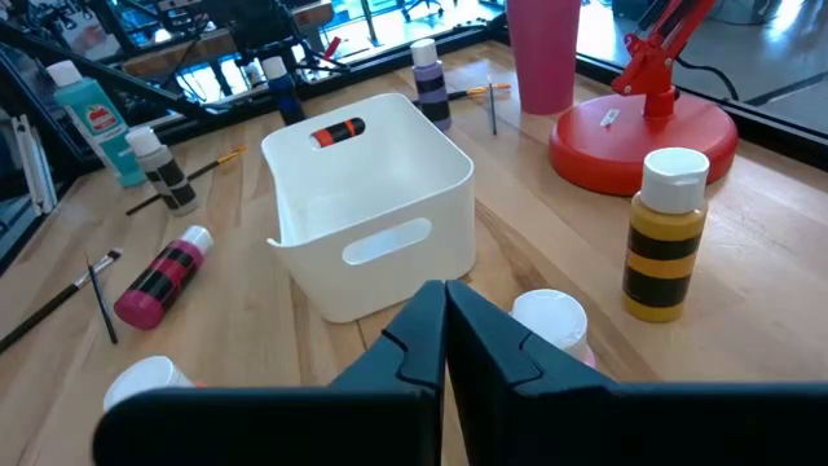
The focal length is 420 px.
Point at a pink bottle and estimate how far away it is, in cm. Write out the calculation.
Pixel: (541, 18)
Edges: (515, 57), (575, 57)
Size in pixels = 575 − 515 = 60 px
Real size ≈ 6.2 cm
Distance from the camera = focal length × real size / size in pixels = 420 × 6.2 / 60 = 43.4 cm
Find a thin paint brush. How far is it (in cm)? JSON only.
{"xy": [113, 254], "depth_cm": 43.8}
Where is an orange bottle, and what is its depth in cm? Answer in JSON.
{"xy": [668, 201], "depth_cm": 19.6}
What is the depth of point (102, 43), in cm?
167.4
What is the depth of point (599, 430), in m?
0.039
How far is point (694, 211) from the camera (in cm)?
19.8
